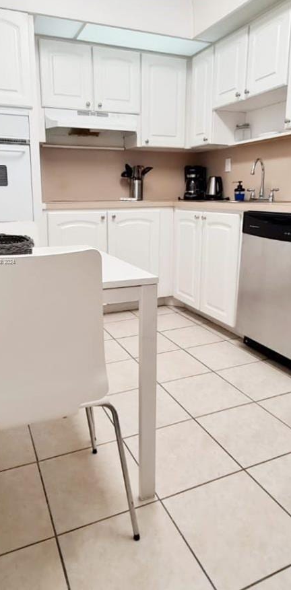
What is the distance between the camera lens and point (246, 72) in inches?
97.9

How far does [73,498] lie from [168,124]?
2.89m

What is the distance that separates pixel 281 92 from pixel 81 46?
156 cm

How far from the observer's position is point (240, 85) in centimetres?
255

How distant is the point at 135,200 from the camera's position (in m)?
3.26

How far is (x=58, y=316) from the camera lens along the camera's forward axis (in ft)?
2.99

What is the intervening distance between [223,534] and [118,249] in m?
2.15

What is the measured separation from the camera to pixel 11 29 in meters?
2.31

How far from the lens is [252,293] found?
7.68ft

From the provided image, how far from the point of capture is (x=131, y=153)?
134 inches

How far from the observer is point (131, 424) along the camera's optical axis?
1718mm

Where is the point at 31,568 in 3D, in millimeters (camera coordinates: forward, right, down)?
(1095, -313, 746)

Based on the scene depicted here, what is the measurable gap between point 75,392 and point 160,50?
3059 mm

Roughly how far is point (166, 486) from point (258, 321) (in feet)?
4.07

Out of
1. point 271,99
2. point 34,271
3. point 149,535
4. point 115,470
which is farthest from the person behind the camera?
point 271,99

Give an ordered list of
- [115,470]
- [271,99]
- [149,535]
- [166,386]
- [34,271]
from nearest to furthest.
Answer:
[34,271] → [149,535] → [115,470] → [166,386] → [271,99]

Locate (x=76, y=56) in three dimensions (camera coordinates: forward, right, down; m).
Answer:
(2.75, -0.54, -1.85)

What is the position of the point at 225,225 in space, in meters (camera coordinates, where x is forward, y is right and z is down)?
(2.53, 0.54, -0.48)

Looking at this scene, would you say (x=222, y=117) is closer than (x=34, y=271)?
No

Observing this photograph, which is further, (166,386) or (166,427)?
(166,386)

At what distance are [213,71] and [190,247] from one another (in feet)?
4.65

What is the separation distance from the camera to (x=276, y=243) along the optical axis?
211 centimetres

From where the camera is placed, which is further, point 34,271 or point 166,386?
point 166,386
